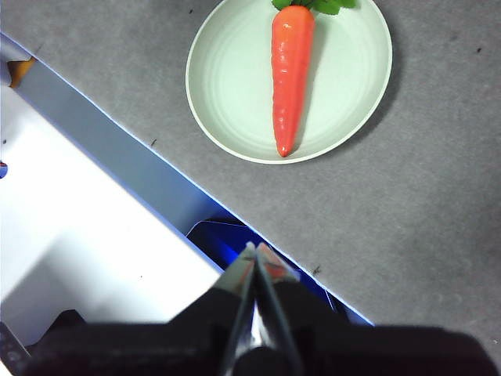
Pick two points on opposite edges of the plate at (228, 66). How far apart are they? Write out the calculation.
Real size ≈ 19.5 cm
Edge pixels: (185, 81), (387, 81)
Size in pixels = 387 - 185 = 202 px
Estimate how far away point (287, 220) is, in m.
0.335
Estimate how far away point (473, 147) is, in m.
0.305
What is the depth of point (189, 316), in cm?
8.1
